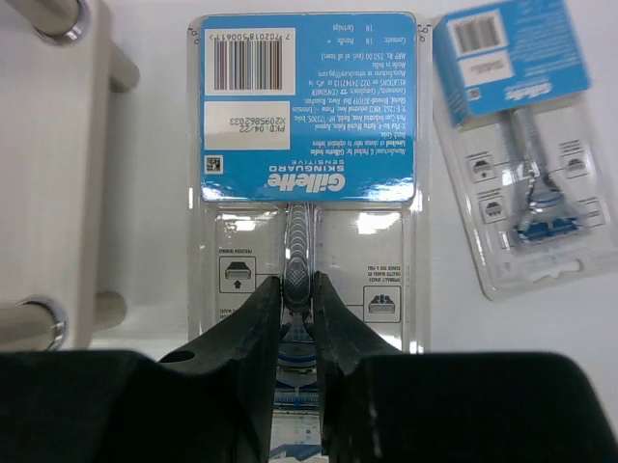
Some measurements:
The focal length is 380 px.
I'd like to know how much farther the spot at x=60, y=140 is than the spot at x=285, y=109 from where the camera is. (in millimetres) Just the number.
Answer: 42
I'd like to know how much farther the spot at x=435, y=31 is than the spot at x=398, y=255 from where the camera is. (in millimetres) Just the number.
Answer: 90
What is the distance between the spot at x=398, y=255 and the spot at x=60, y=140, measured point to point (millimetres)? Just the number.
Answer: 170
